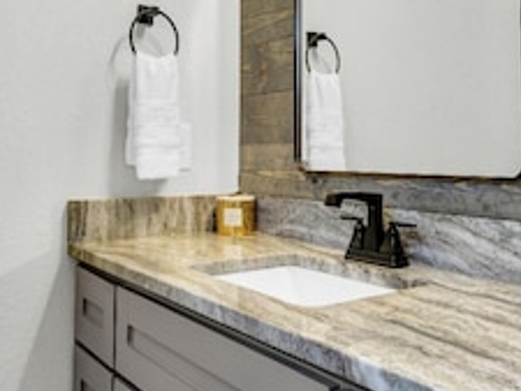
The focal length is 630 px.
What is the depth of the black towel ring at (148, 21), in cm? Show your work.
Opposite edges: (126, 34), (180, 34)
Physical size ≈ 13.7 cm
Size in the image = 180 - 126 = 54 px
Distance from the camera = focal length · physical size / size in the image = 630 · 13.7 / 54 = 159.8 cm
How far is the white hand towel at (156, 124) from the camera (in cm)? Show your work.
Opposite edges: (157, 54), (156, 181)
Physical size ≈ 30.9 cm
Size in the image = √((157 - 156)² + (181 - 54)²) = 127 px
Distance from the camera = focal length · physical size / size in the image = 630 · 30.9 / 127 = 153.3 cm
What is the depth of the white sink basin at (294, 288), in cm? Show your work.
Opposite edges: (215, 277), (394, 290)
Physical size ≈ 36.6 cm
Size in the image = √((394 - 215)² + (290 - 277)²) = 179 px
Distance from the camera = focal length · physical size / size in the image = 630 · 36.6 / 179 = 128.8 cm
